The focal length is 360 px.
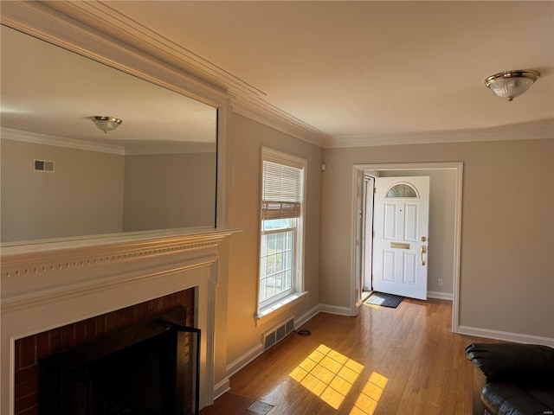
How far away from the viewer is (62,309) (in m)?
1.64

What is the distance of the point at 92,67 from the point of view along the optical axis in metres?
1.76

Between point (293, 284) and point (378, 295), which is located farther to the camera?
point (378, 295)

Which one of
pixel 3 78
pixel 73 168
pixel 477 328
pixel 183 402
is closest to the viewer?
pixel 3 78

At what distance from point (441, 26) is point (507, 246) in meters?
3.25

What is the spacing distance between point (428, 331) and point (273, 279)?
6.61ft

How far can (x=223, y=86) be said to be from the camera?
2.68m

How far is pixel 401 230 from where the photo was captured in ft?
19.4

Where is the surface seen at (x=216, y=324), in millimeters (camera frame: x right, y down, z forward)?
(-462, 901, 2785)

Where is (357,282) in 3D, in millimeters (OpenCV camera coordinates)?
(1111, 1039, 5031)

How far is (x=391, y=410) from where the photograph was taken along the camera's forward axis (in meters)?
2.71

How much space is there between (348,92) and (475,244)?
2627 millimetres

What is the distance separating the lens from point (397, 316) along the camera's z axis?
4902 mm

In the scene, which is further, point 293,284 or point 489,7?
point 293,284

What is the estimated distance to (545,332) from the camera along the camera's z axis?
3.95m

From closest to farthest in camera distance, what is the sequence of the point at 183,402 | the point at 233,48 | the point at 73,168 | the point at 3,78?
1. the point at 3,78
2. the point at 73,168
3. the point at 233,48
4. the point at 183,402

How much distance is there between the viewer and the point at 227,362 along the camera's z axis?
309cm

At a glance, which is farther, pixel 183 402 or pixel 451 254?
pixel 451 254

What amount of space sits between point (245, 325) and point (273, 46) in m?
2.39

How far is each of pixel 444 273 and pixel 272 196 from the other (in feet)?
12.1

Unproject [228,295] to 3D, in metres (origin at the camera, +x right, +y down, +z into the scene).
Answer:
(-0.41, 0.74, 3.06)

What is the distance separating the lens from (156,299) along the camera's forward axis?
7.36ft

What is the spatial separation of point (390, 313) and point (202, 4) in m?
4.61
